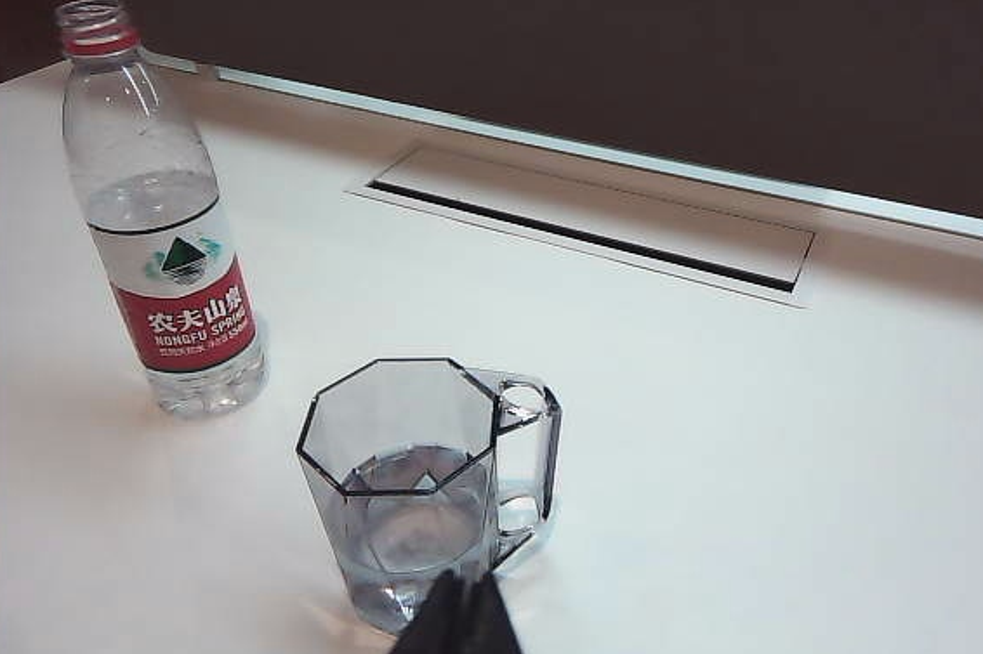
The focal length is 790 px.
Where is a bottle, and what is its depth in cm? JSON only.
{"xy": [162, 214], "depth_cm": 39.0}
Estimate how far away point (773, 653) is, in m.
0.349
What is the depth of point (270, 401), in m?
0.478
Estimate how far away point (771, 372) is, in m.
0.504
